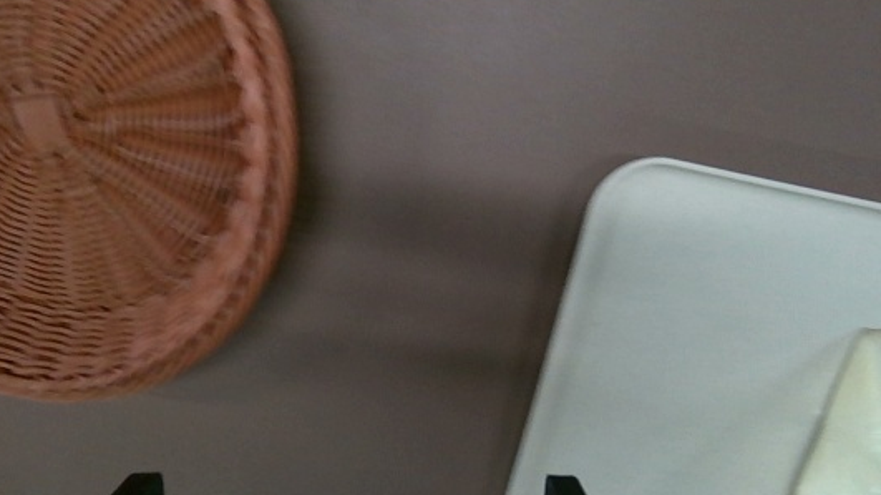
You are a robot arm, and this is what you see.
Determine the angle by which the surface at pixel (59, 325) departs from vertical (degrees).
44
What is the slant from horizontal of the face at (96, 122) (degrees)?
0
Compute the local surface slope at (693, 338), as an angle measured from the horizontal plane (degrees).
0
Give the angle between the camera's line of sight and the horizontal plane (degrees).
76
